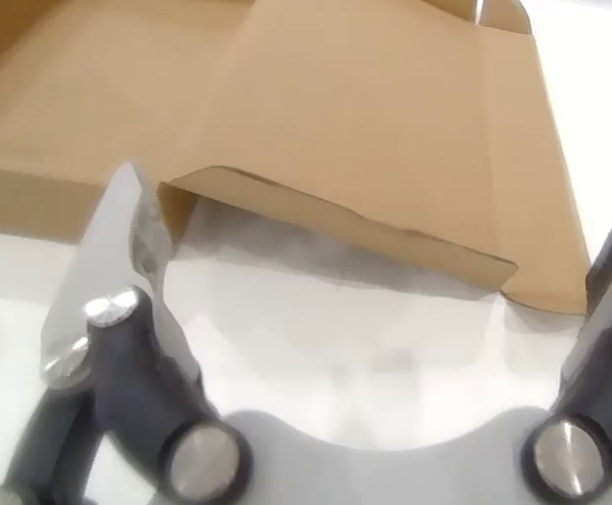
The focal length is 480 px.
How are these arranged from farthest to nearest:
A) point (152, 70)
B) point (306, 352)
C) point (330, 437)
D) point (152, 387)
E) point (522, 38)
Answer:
1. point (522, 38)
2. point (152, 70)
3. point (306, 352)
4. point (330, 437)
5. point (152, 387)

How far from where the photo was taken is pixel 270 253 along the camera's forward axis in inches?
12.44

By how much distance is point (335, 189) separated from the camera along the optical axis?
11.02 inches

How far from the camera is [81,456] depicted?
93 millimetres

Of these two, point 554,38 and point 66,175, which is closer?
point 66,175

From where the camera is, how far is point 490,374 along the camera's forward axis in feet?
0.90

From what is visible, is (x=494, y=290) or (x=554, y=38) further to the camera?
(x=554, y=38)

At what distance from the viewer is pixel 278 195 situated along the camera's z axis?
0.25 meters

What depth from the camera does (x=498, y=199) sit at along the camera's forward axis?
321mm

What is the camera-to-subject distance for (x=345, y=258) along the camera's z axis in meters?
0.31

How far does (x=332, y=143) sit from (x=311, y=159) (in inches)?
0.83

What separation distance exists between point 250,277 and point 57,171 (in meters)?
0.12

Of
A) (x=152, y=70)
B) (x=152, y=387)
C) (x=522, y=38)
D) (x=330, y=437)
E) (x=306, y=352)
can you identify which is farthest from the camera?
(x=522, y=38)

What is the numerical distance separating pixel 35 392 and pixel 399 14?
37.5 cm

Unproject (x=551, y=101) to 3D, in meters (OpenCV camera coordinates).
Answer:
(0.221, -0.133, 0.395)

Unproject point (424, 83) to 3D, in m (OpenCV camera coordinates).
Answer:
(0.090, -0.132, 0.360)

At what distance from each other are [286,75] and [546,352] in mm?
240

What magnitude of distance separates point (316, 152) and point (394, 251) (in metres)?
0.08

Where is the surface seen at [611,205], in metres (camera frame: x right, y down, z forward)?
(0.230, -0.030, 0.335)

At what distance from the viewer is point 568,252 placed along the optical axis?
308mm

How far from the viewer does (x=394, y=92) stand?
0.34 m

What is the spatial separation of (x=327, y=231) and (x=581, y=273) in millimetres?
174

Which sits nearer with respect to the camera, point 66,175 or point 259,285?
point 66,175
